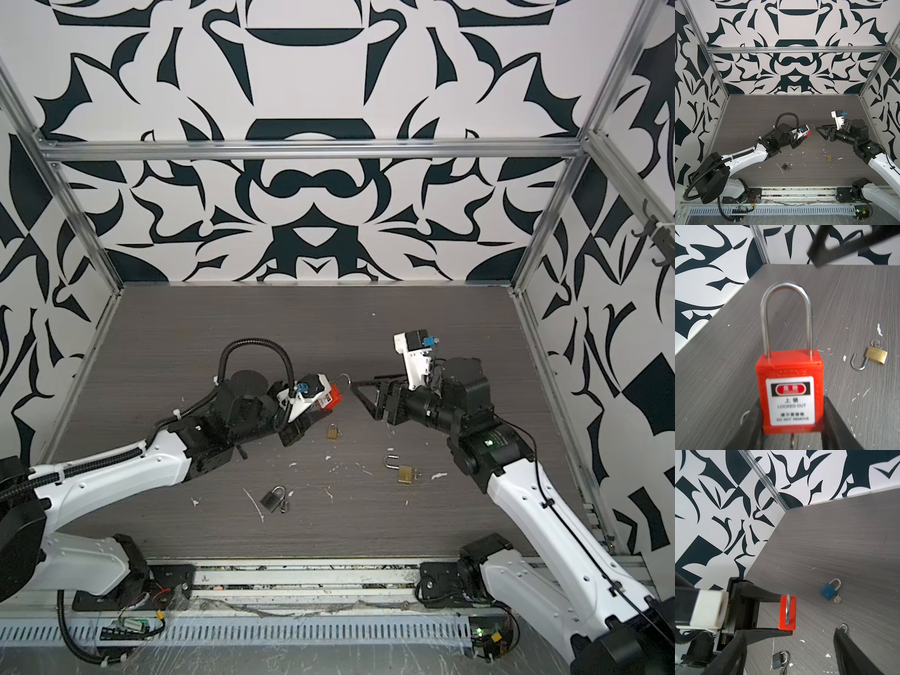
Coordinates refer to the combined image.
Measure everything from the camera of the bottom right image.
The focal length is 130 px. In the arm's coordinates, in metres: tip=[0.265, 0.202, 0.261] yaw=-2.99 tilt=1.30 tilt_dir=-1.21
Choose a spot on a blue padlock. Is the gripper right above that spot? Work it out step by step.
Blue padlock: at (828, 591)
Where the gripper would land: (867, 669)
Offset right in the picture ≈ -0.034 m
Offset up in the picture ≈ 0.164 m
Picture right, in the arm's axes = (cos(yaw), sin(yaw)) = (cos(-2.99), sin(-2.99)) = (-0.989, -0.151)
Picture up, in the arm's axes = (-sin(yaw), cos(yaw)) = (0.151, -0.989)
Move = offset right * picture right + offset up * picture up = -0.034 * (-0.989, -0.151) + 0.164 * (0.151, -0.989) = (0.058, -0.157) m
Target = tip + move = (0.265, 0.202) + (0.058, -0.157) = (0.323, 0.045) m
Distance to move = sqrt(0.058^2 + (-0.157)^2) = 0.167 m
Lined up (within 0.02 m)? 0.167 >= 0.02, so no
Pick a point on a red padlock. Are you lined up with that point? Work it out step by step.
Red padlock: at (787, 615)
Where the gripper would land: (867, 669)
Offset right in the picture ≈ -0.032 m
Offset up in the picture ≈ 0.035 m
Picture right, in the arm's axes = (cos(yaw), sin(yaw)) = (cos(-2.99), sin(-2.99)) = (-0.989, -0.151)
Picture up, in the arm's axes = (-sin(yaw), cos(yaw)) = (0.151, -0.989)
Move = offset right * picture right + offset up * picture up = -0.032 * (-0.989, -0.151) + 0.035 * (0.151, -0.989) = (0.037, -0.030) m
Target = tip + move = (0.265, 0.202) + (0.037, -0.030) = (0.302, 0.172) m
Distance to move = sqrt(0.037^2 + (-0.030)^2) = 0.048 m
Lined up (within 0.02 m)? 0.048 >= 0.02, so no
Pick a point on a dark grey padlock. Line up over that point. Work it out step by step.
Dark grey padlock: at (778, 660)
Where the gripper would land: (867, 669)
Offset right in the picture ≈ -0.214 m
Offset up in the picture ≈ 0.031 m
Picture right, in the arm's axes = (cos(yaw), sin(yaw)) = (cos(-2.99), sin(-2.99)) = (-0.989, -0.151)
Picture up, in the arm's axes = (-sin(yaw), cos(yaw)) = (0.151, -0.989)
Move = offset right * picture right + offset up * picture up = -0.214 * (-0.989, -0.151) + 0.031 * (0.151, -0.989) = (0.216, 0.002) m
Target = tip + move = (0.265, 0.202) + (0.216, 0.002) = (0.481, 0.204) m
Distance to move = sqrt(0.216^2 + 0.002^2) = 0.216 m
Already lined up (within 0.02 m)? 0.216 >= 0.02, so no
